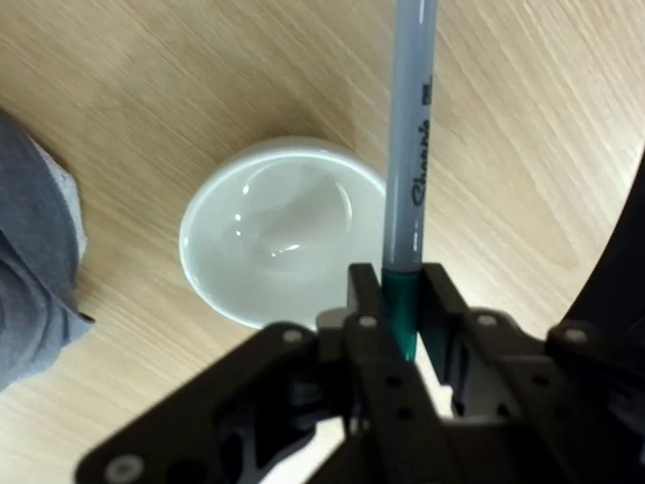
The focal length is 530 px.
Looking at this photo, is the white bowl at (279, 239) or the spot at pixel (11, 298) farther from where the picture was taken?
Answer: The white bowl at (279, 239)
